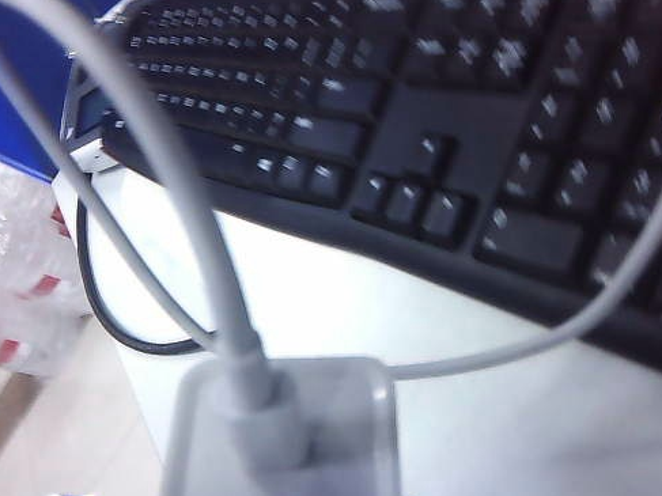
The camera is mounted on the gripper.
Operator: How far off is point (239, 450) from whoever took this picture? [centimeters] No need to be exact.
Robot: 8 cm
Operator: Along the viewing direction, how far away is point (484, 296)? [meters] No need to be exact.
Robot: 0.19 m
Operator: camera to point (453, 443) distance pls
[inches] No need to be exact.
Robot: 8 in
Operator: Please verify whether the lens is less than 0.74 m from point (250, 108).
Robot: Yes
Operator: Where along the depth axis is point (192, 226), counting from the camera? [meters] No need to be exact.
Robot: 0.07 m
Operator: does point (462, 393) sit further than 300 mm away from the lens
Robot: No
